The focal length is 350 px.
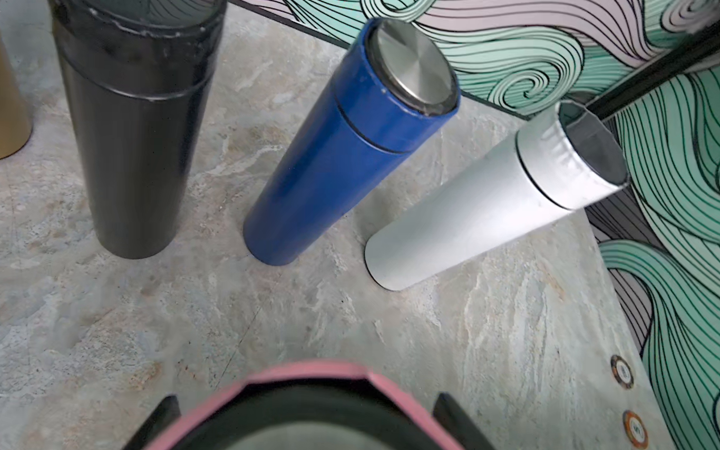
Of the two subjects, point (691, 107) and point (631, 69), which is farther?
point (631, 69)

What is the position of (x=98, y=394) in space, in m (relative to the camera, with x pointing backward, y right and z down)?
(-0.233, -0.187, 0.114)

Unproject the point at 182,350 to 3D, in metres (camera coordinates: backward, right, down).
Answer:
(-0.272, -0.145, 0.095)

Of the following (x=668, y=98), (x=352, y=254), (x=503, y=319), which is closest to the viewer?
(x=352, y=254)

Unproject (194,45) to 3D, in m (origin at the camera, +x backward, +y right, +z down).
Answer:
(-0.121, -0.062, -0.063)

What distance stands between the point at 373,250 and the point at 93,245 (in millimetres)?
263

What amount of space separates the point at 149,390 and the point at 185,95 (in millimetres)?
219

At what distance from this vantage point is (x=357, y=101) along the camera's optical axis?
0.586ft

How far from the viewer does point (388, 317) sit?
39.1 centimetres

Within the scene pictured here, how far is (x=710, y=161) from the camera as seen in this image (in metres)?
0.626

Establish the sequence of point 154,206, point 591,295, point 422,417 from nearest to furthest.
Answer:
point 422,417 → point 154,206 → point 591,295

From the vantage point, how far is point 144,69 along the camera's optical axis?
0.117 m

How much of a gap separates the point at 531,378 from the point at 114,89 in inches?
20.00

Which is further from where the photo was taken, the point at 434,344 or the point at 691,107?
the point at 691,107

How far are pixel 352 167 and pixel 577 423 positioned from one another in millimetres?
459

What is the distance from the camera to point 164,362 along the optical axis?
0.861 ft

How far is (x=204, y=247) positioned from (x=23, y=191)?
0.488ft

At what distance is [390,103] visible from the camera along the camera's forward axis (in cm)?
17.0

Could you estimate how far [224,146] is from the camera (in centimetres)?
35.9

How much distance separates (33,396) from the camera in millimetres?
213

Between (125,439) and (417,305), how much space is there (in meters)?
0.297

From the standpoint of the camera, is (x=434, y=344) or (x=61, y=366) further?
(x=434, y=344)

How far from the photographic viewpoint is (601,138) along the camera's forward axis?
0.254 m
